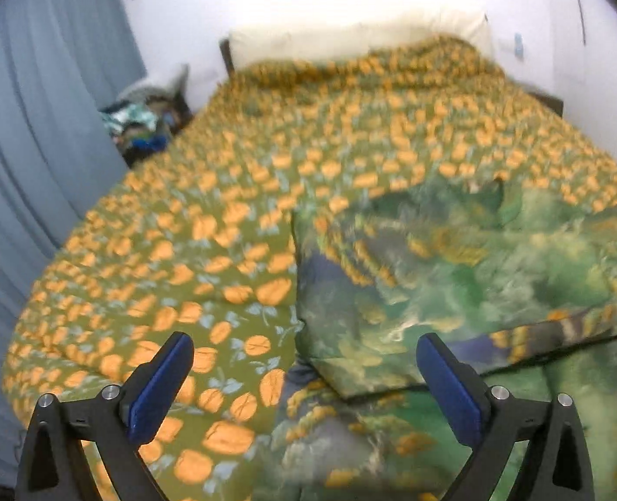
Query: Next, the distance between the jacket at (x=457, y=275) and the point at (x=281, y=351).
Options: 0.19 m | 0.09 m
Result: 0.19 m
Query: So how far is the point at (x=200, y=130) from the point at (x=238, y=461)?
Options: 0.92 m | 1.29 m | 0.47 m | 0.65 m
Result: 1.29 m
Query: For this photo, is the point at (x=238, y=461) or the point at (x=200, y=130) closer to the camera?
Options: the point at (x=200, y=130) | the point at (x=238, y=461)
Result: the point at (x=238, y=461)
